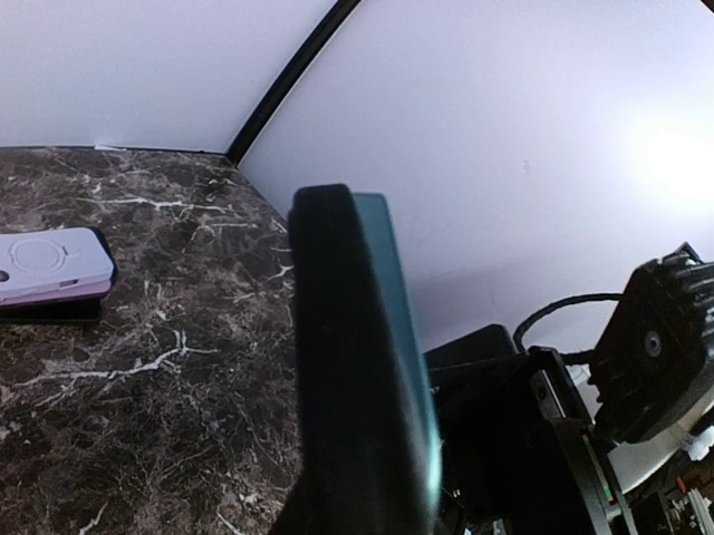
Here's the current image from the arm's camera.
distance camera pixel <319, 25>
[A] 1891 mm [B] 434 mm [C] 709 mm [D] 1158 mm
C

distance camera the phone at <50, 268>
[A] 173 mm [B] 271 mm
B

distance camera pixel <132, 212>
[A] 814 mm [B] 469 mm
B

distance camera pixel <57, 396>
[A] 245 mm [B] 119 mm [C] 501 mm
A

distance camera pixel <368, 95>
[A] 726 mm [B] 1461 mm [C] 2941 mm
A

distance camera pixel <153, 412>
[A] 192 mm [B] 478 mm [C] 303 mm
C

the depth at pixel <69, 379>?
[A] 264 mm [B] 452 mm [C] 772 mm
A

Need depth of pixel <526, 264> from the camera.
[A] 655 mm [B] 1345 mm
A

